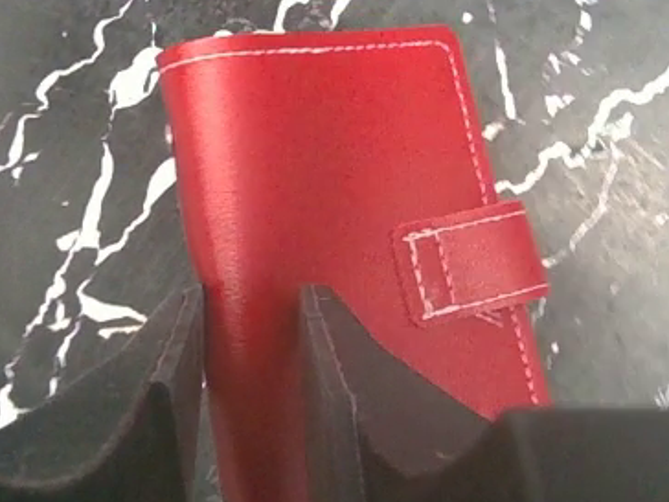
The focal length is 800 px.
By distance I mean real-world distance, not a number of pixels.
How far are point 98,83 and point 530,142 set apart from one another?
117mm

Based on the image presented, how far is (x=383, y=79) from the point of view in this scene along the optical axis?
0.533 feet

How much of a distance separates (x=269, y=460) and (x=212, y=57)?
7.3cm

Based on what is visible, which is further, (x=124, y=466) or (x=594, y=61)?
(x=594, y=61)

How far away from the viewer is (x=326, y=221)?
0.495 feet

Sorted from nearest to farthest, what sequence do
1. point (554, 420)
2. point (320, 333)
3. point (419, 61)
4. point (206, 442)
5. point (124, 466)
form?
1. point (554, 420)
2. point (124, 466)
3. point (320, 333)
4. point (419, 61)
5. point (206, 442)

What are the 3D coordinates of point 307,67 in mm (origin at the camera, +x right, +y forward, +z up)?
(-5, 152, 36)

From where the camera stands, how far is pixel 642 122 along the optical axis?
18.3 cm

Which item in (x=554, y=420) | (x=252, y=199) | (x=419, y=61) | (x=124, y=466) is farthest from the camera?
(x=419, y=61)

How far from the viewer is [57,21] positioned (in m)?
0.22

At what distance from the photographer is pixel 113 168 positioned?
0.704 feet

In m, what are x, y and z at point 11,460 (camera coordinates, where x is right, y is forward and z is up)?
(-0.029, 0.071, -0.019)

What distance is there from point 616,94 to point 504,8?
0.108 feet

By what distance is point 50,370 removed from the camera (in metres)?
0.22

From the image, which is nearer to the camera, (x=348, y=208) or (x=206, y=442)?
(x=348, y=208)

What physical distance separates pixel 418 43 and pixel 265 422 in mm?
85

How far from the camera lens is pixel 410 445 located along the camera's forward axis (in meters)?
0.07

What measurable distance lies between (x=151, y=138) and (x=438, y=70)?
0.272 feet

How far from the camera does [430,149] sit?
167mm

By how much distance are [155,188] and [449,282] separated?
0.09m

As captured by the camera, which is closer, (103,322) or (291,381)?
(291,381)

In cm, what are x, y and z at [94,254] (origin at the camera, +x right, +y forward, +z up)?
(-6.6, 21.6, -0.1)

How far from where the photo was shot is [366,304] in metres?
0.15
